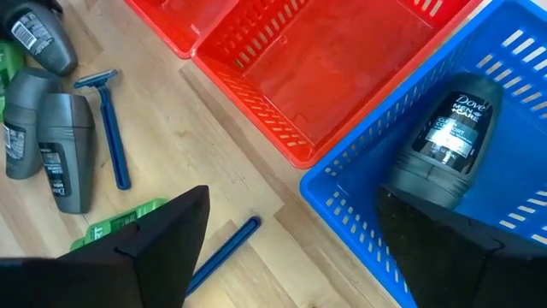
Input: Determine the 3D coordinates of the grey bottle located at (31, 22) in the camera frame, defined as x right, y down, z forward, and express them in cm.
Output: -23.4, -12.7, 26.9
